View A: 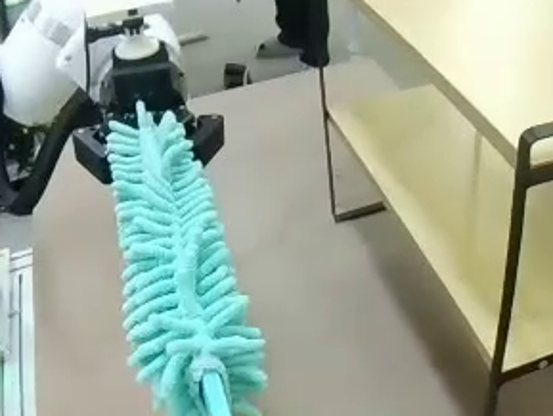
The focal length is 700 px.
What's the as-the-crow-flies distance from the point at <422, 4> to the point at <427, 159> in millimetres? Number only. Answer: 174
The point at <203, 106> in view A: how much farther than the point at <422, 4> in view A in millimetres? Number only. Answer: 601
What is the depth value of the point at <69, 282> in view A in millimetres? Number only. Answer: 878
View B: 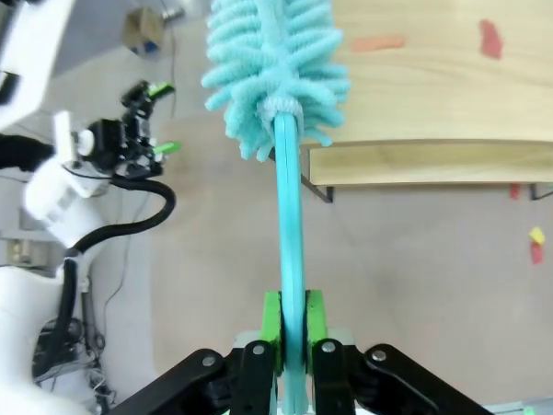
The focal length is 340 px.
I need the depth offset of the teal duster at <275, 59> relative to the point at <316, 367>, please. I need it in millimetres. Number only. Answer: 47
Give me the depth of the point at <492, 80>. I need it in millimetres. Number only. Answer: 223
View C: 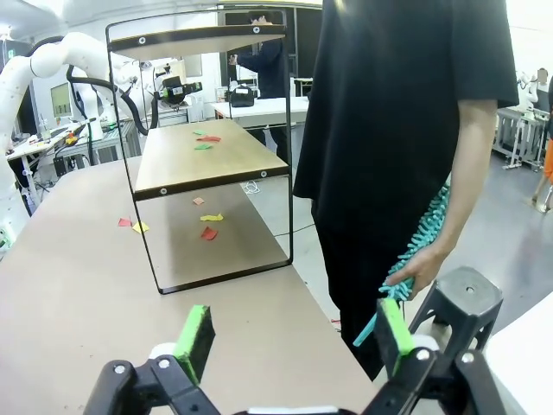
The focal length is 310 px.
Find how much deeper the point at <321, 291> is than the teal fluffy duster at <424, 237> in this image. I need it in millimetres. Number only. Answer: 1008
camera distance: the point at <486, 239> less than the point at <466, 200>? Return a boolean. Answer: false
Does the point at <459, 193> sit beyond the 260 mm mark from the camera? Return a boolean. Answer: true
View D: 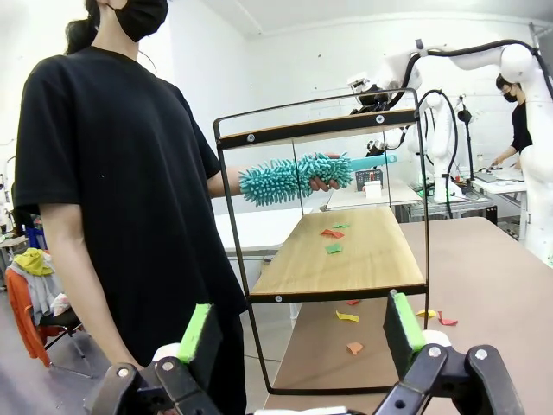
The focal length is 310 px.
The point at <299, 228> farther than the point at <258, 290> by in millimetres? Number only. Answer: 237
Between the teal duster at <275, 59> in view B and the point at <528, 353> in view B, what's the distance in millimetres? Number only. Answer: 629
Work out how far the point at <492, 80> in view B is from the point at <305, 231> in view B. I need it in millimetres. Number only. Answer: 435
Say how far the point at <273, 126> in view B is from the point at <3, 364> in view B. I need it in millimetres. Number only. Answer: 427
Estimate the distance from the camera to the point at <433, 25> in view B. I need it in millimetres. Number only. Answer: 242
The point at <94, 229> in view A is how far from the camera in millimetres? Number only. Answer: 952
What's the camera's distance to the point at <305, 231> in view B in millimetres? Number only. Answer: 613
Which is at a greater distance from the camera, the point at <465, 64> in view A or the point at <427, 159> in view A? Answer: point at <427, 159> in view A
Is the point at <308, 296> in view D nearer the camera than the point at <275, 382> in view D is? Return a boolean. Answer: true
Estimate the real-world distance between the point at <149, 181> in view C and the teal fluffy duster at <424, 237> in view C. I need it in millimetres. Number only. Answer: 485
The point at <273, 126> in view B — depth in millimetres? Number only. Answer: 146
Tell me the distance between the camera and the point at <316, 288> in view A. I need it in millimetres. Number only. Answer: 781
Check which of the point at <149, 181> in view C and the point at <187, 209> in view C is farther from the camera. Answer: point at <187, 209> in view C
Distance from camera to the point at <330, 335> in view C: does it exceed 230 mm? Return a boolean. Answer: true
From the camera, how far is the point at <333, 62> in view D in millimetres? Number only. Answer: 3067
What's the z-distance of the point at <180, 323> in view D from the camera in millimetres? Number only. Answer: 465
